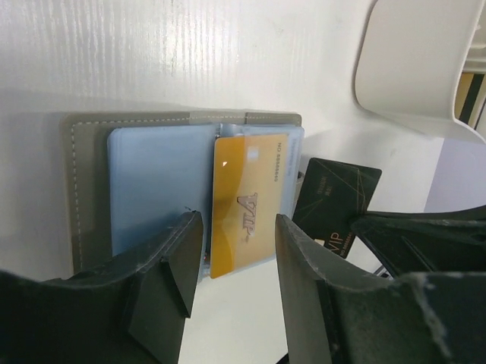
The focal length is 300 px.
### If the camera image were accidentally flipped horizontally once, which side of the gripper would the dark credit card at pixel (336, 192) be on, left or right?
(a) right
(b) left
b

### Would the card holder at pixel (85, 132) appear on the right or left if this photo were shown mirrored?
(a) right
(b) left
a

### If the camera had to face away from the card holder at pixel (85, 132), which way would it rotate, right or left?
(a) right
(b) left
a

